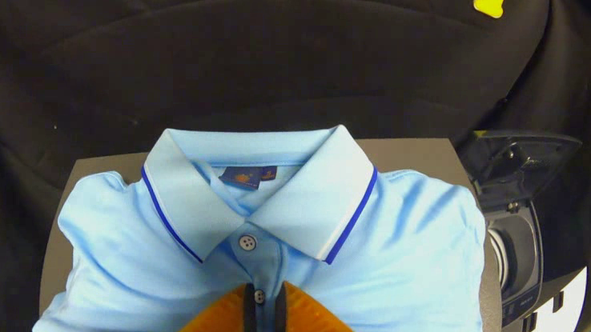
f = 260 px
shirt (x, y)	(263, 261)
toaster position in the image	Not in this picture
